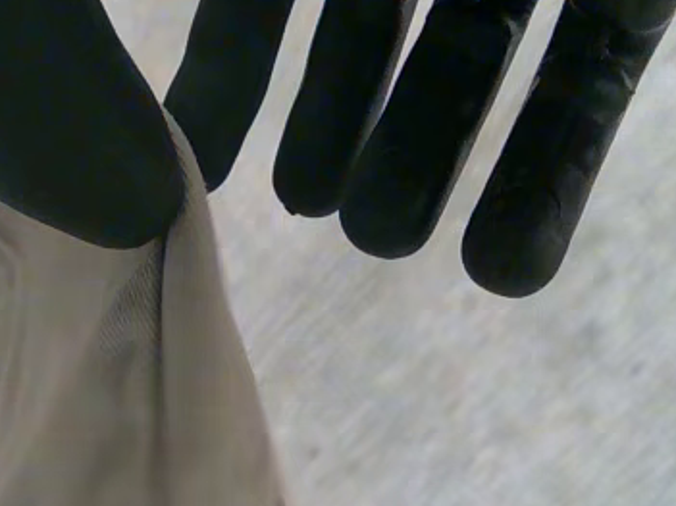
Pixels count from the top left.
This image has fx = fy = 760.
1. camera to the spot at (274, 385) distance pls
A. 6728 millimeters B. 3227 millimeters C. 1547 millimeters D. 742 millimeters
D
2. Can you estimate how far the spot at (447, 301) is from the spot at (370, 308)?
A. 50 millimeters B. 73 millimeters
B
3. What distance separates the spot at (370, 308) from the camera?
A. 1532 millimeters B. 3246 millimeters C. 723 millimeters
C
4. Depth estimate for the spot at (651, 189), please.
A. 664 millimeters B. 3016 millimeters C. 1415 millimeters D. 6427 millimeters
A
5. does the spot at (572, 333) exceed 400 millimeters in distance from the camera
A. No B. Yes
B
6. depth of the spot at (451, 318)
A. 699 millimeters B. 1433 millimeters
A
7. How long would a straight line from the spot at (451, 318) to the spot at (651, 189) be?
A. 113 millimeters B. 201 millimeters
B
8. How far from the camera would you say the spot at (447, 301) is?
A. 702 millimeters B. 408 millimeters
A
